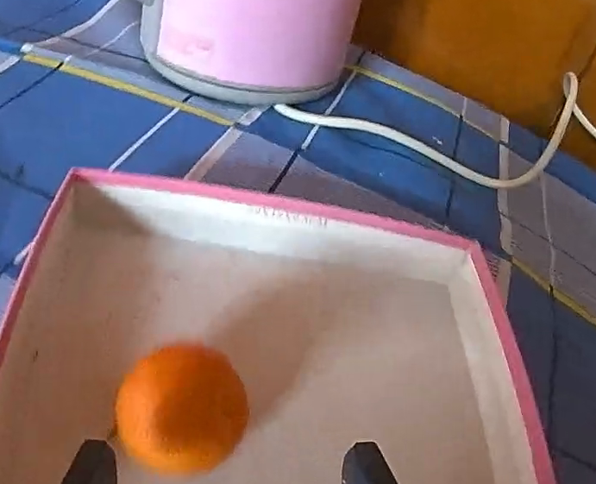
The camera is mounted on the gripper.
Along the camera's viewing axis, pixel (x=230, y=204) is 8.7 in out.
The image puts the pink-rimmed box at (x=418, y=344) at a depth of 8.8 in.
The depth of the orange at (x=182, y=408) is 5.4 in.
Comparing how far pixel (x=155, y=383) and pixel (x=567, y=411) are from the camera, the farther is pixel (x=567, y=411).
The range from the camera to pixel (x=196, y=440) is 5.4 in.
In this image, the depth of pixel (x=392, y=351) is roughly 8.6 in.
The camera depth at pixel (x=316, y=266) is 9.4 in.
